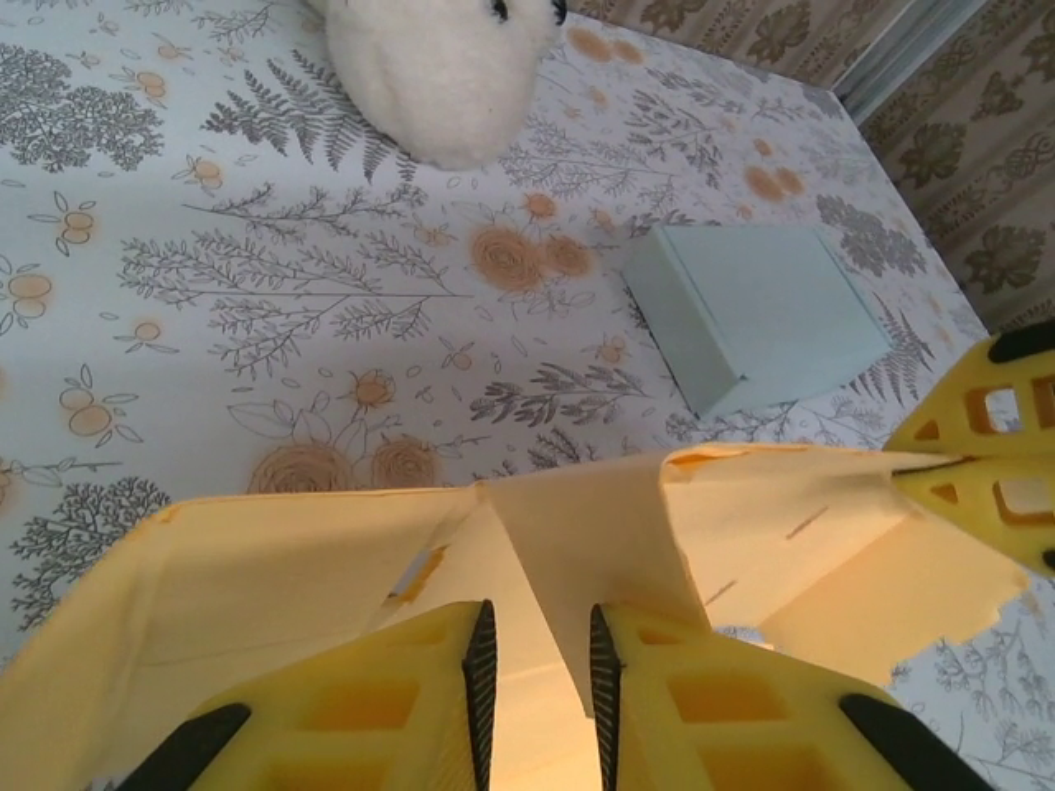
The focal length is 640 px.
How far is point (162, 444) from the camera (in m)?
0.235
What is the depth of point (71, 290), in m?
0.247
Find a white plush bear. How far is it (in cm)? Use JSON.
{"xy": [437, 73], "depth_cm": 30.3}
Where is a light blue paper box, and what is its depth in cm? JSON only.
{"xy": [760, 322], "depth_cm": 35.8}
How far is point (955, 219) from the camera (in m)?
0.663
